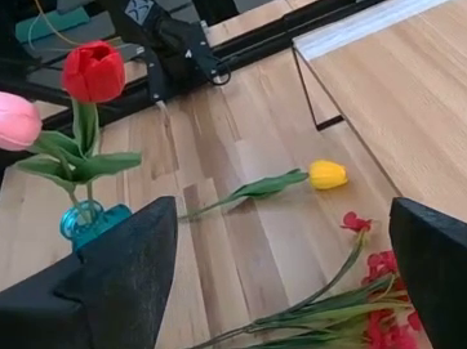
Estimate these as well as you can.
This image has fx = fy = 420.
Input: between the blue vase located at (80,231) and the red tulip located at (94,65) which is further from camera
Answer in a sentence.
Output: I think the blue vase.
Input: How wide is the red tulip located at (94,65) where the fingers would close on it, in centimetres? Tell me briefly.
Output: 3.1 centimetres wide.
Input: Checking: how far is the yellow tulip located at (327,173) from my camera right now, in centimetres? Tell me briefly.
Output: Close to 49.2 centimetres.
